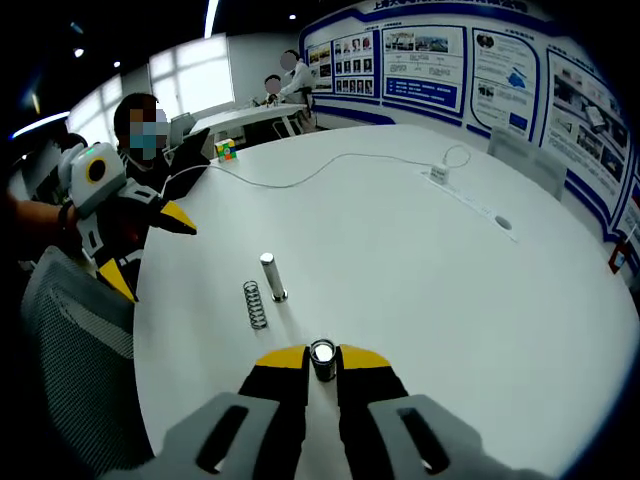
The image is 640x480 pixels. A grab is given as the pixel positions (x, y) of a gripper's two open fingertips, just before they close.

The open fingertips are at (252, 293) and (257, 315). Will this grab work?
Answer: No

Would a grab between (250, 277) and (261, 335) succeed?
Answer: Yes

